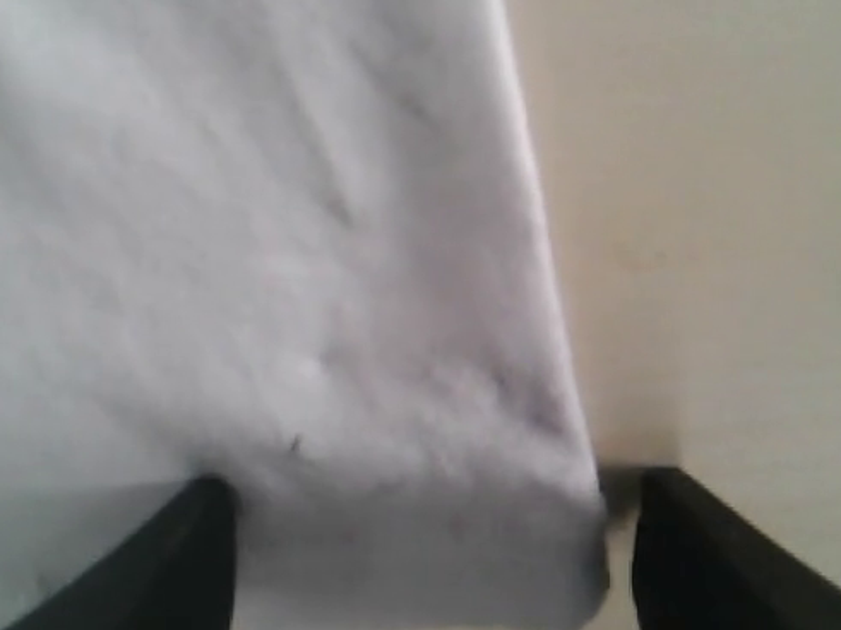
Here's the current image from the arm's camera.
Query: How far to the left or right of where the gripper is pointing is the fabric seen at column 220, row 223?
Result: left: 2.6 cm
